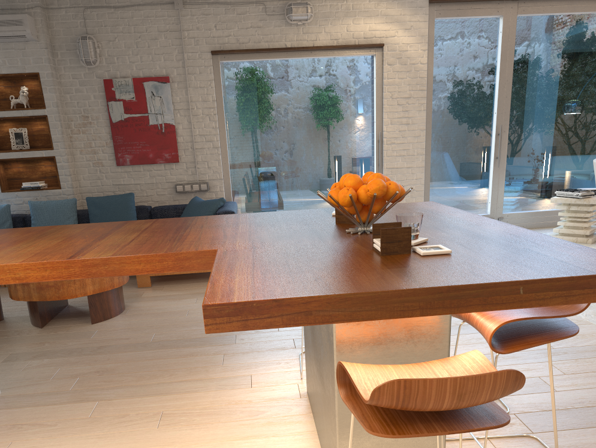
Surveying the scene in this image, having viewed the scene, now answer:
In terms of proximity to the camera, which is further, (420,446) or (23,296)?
(23,296)

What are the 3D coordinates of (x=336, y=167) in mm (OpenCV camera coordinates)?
(491, -700, 6904)

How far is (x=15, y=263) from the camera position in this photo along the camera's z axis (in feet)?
5.90

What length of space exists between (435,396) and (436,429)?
0.41 ft

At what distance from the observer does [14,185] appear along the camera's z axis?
254 inches

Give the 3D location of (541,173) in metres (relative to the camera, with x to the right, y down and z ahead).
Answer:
(3.22, -0.64, 7.18)

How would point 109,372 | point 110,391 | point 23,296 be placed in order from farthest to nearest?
point 23,296 → point 109,372 → point 110,391

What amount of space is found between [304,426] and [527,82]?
6084mm

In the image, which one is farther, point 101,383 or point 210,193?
point 210,193

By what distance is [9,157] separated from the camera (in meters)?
6.25

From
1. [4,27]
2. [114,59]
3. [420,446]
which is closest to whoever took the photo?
[420,446]

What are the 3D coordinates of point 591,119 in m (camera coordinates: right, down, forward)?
(3.79, -1.32, 7.14)

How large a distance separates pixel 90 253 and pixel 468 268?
1315mm

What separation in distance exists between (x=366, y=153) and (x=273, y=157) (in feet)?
3.87

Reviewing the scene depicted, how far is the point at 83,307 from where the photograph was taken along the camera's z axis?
4.52 m

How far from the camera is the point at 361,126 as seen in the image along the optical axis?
687 cm

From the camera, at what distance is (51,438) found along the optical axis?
91.7 inches

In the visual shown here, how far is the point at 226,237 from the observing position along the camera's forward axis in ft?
6.89

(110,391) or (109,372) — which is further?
(109,372)

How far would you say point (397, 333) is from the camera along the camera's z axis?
1594 mm

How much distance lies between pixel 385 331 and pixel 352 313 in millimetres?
412

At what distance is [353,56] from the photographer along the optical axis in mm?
6746

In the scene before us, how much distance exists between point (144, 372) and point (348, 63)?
4.87m
